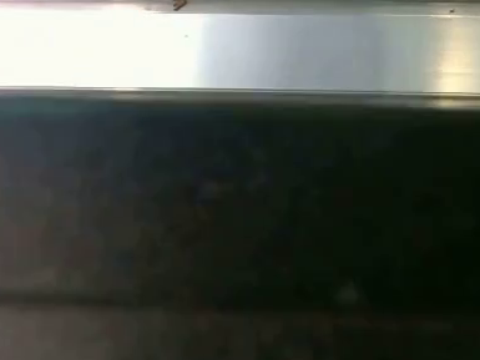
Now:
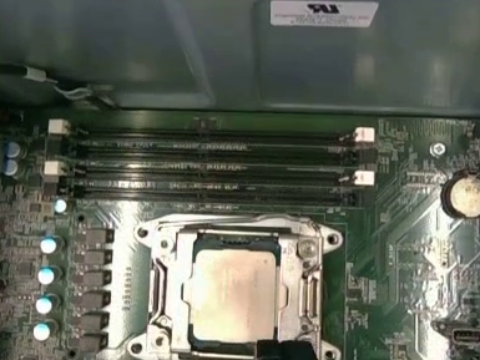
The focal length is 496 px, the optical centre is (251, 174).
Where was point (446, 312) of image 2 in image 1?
out of view
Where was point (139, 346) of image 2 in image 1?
out of view
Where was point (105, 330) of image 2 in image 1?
out of view
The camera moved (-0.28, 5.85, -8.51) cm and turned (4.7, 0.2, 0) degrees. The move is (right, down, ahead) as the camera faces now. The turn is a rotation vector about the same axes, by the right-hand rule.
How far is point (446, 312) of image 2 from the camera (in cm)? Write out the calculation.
In image 1: out of view, so can't triangulate
Depth by eye ≈ 24.3 cm
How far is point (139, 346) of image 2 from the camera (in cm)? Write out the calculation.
In image 1: out of view, so can't triangulate
Depth by eye ≈ 24.4 cm
